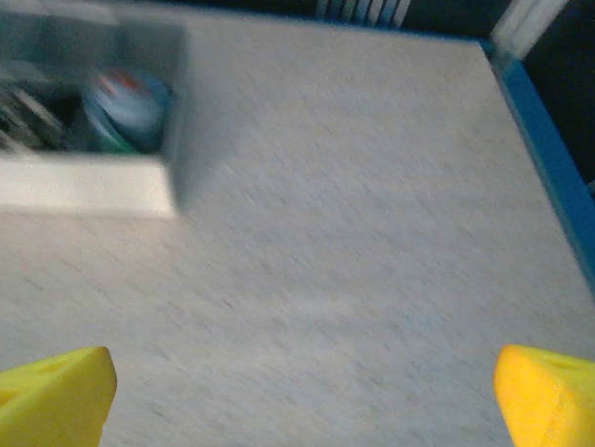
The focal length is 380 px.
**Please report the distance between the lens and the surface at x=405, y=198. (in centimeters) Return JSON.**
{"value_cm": 38.2}

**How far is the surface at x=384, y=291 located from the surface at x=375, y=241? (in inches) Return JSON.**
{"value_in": 1.9}

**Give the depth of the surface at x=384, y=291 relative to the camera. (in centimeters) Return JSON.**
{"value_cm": 32.8}

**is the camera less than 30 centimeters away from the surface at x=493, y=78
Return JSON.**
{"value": false}

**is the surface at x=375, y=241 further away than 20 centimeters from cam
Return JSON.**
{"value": true}

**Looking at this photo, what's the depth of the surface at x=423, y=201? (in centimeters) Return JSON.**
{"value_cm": 38.4}

